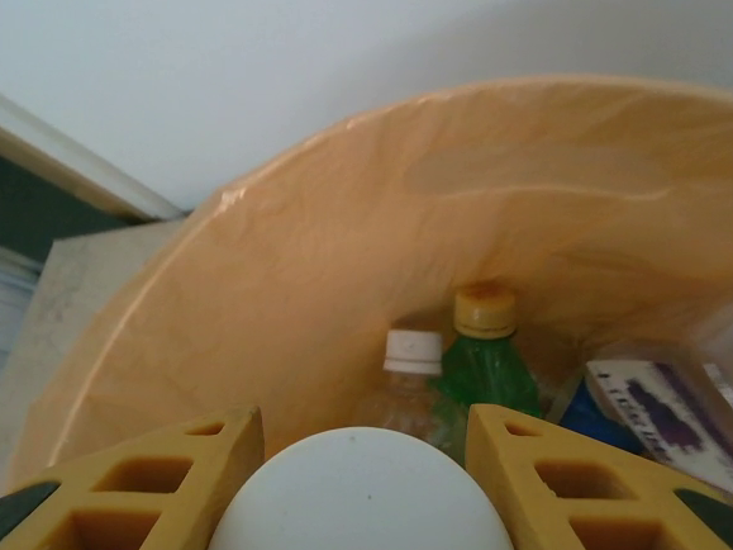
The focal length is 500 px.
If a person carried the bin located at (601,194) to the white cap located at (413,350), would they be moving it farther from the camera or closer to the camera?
farther
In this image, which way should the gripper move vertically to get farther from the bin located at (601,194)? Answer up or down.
down
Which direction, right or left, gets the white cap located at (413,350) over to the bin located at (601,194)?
right
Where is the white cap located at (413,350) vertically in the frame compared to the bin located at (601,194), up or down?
down
